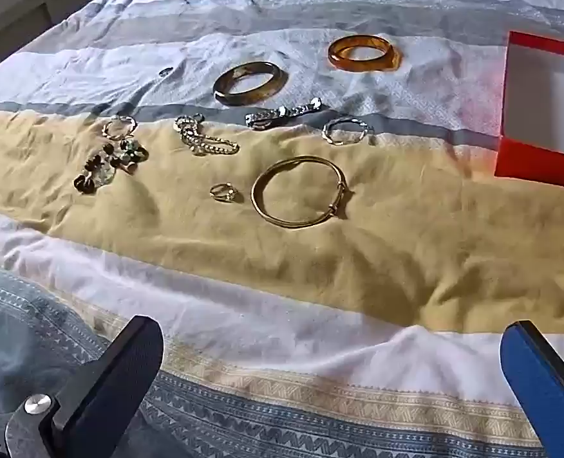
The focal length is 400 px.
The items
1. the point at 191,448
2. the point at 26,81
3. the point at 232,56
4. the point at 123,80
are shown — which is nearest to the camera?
the point at 191,448

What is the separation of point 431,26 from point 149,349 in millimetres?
524

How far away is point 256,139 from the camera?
339 millimetres

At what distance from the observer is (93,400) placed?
0.233ft

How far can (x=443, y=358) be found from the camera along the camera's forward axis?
18.3cm

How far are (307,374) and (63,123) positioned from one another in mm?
439

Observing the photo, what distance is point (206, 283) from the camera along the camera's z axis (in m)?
0.245

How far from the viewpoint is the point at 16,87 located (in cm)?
58.1

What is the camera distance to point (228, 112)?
38.6 centimetres

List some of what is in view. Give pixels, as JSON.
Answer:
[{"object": "gold bangle", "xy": [301, 190]}]

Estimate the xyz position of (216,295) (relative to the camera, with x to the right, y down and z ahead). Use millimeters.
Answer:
(-40, 41, 239)

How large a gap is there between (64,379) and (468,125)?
0.363 metres

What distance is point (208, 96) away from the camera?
1.350 feet

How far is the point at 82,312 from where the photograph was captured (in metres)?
0.247

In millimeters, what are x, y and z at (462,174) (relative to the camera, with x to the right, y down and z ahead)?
(134, -40, 272)

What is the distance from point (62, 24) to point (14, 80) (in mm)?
305

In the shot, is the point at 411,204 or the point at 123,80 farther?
the point at 123,80

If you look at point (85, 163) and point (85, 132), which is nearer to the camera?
point (85, 163)
